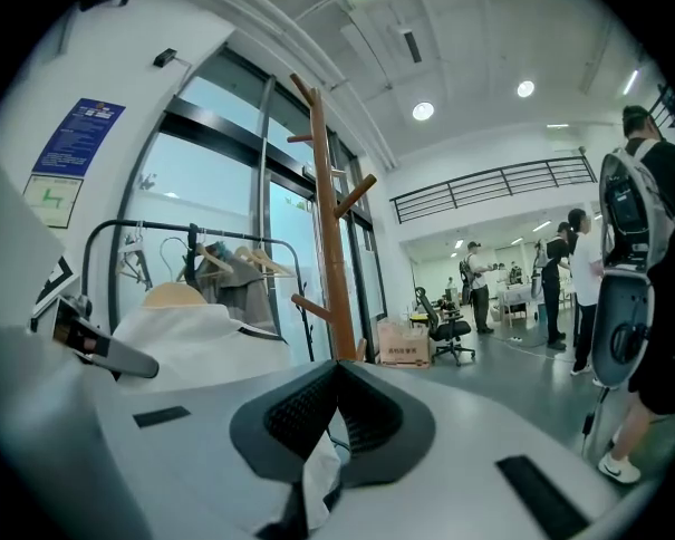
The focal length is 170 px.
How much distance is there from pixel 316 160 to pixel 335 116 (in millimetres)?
3724

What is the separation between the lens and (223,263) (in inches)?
22.33

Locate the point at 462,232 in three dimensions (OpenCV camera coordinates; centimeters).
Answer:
(334.3, -102.5, 387.2)

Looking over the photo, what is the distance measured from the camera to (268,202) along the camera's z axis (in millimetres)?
1390

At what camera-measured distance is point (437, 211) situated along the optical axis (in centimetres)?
392.6

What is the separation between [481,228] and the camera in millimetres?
3588

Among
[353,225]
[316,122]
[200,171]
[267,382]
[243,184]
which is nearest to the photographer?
[267,382]

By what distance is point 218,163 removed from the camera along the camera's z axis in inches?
42.99

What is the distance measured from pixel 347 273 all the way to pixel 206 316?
7.168 feet

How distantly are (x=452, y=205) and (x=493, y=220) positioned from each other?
1119 mm

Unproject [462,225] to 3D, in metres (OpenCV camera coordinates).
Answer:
(3.119, -1.125, 3.596)

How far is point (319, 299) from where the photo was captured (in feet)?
5.917

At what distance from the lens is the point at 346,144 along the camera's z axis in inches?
135.83

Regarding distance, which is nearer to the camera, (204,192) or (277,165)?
(204,192)

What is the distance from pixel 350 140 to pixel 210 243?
4006mm

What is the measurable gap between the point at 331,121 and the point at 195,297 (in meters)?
4.027

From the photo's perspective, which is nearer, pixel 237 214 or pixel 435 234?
pixel 237 214

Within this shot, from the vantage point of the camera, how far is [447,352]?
228.7 centimetres

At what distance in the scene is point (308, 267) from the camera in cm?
175.3

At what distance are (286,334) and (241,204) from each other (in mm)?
1149

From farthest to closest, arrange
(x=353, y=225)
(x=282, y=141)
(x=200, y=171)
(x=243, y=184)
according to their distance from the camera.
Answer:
(x=353, y=225)
(x=282, y=141)
(x=243, y=184)
(x=200, y=171)

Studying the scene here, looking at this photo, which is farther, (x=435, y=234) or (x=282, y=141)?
(x=435, y=234)

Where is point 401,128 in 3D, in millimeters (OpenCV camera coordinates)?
(1641, -3722, 3548)
